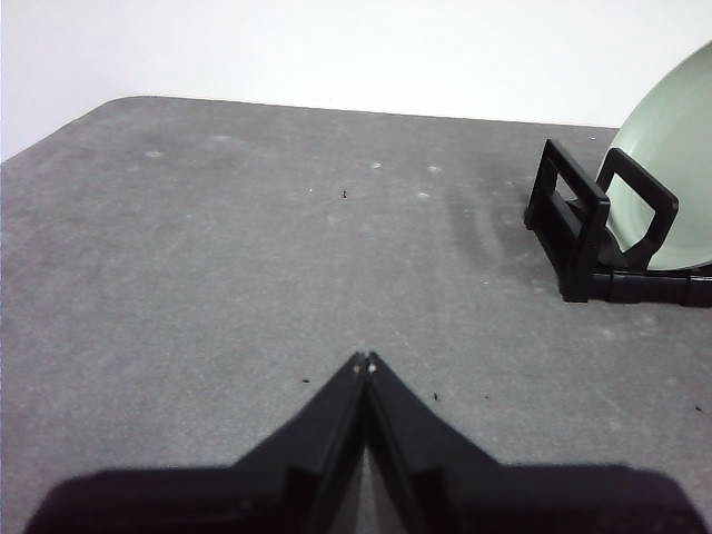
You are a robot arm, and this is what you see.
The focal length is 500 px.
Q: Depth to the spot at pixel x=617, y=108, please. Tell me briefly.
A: About 697 mm.
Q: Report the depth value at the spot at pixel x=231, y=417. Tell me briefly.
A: Close to 255 mm.
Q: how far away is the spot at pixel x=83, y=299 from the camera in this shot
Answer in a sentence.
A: It's 325 mm away.
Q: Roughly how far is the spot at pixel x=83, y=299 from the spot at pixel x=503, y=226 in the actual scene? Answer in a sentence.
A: The distance is about 329 mm.
